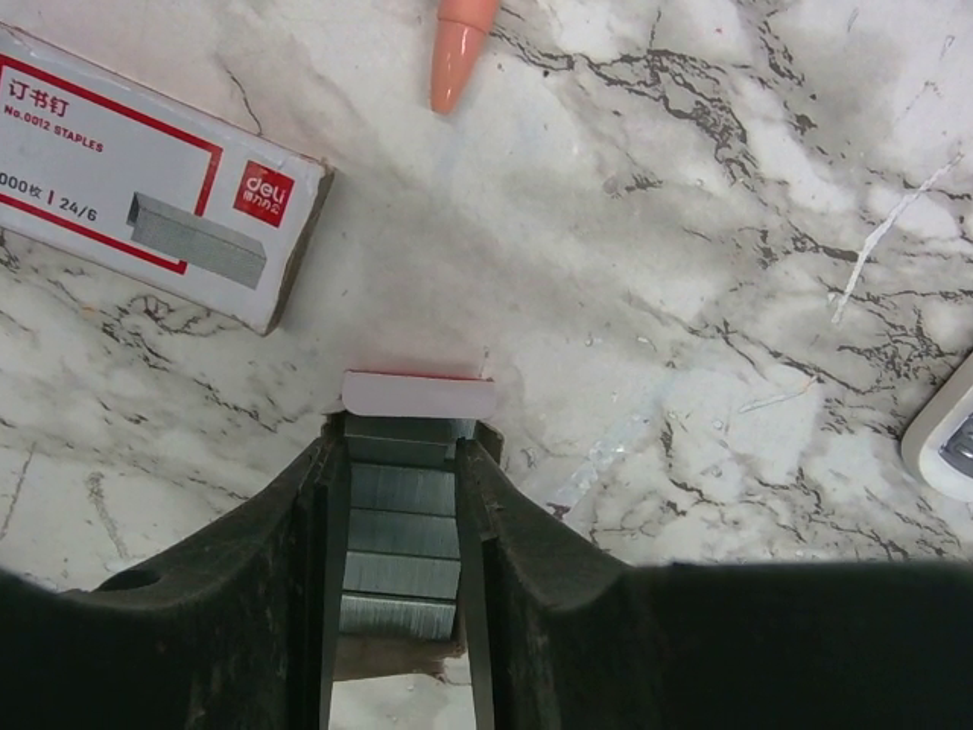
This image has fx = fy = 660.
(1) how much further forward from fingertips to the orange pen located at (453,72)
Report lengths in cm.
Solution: 4.6 cm ahead.
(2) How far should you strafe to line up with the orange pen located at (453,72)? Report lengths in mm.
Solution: 11 mm right, roughly.
